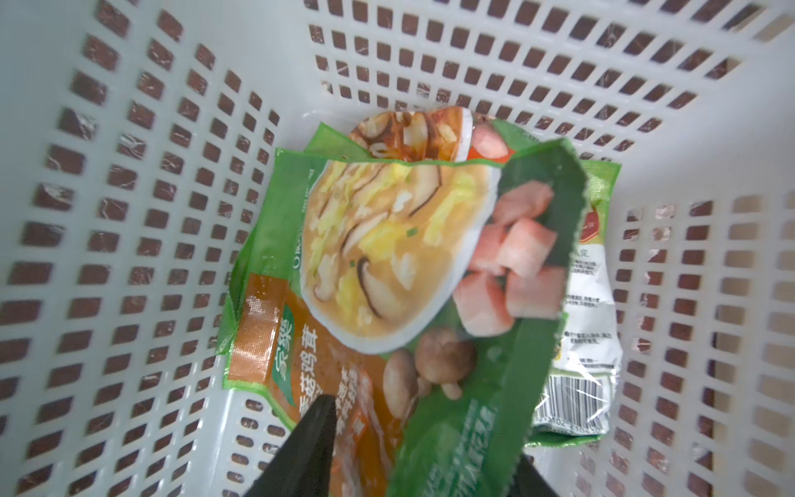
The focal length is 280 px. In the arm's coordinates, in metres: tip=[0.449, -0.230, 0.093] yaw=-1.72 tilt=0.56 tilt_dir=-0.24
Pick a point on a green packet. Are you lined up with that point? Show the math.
Green packet: at (426, 335)
Where the gripper would land: (397, 404)
Gap right in the image: about 0.006 m
Gap up in the image: about 0.026 m
Image right, in the arm's axes = (cos(yaw), sin(yaw)) = (cos(-1.72), sin(-1.72)) = (-0.149, -0.989)
Image up, in the arm's axes = (-sin(yaw), cos(yaw)) = (0.989, -0.149)
Move = gap right * image right + gap up * image up = 0.006 * (-0.149, -0.989) + 0.026 * (0.989, -0.149) = (0.025, -0.010) m
New position = tip + move = (0.449, -0.230) + (0.025, -0.010) = (0.474, -0.240) m
Distance to move = sqrt(0.025^2 + (-0.010)^2) = 0.027 m
Lined up (within 0.02 m)? 0.027 >= 0.02, so no
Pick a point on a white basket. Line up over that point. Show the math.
White basket: at (125, 226)
Where the gripper would land: (397, 404)
Gap right in the image: about -0.086 m
Gap up in the image: about 0.056 m
Image right, in the arm's axes = (cos(yaw), sin(yaw)) = (cos(-1.72), sin(-1.72)) = (-0.149, -0.989)
Image up, in the arm's axes = (-sin(yaw), cos(yaw)) = (0.989, -0.149)
Move = gap right * image right + gap up * image up = -0.086 * (-0.149, -0.989) + 0.056 * (0.989, -0.149) = (0.068, 0.077) m
New position = tip + move = (0.449, -0.230) + (0.068, 0.077) = (0.517, -0.153) m
Distance to move = sqrt(0.068^2 + 0.077^2) = 0.103 m
Lined up already (within 0.02 m)? 0.103 >= 0.02, so no
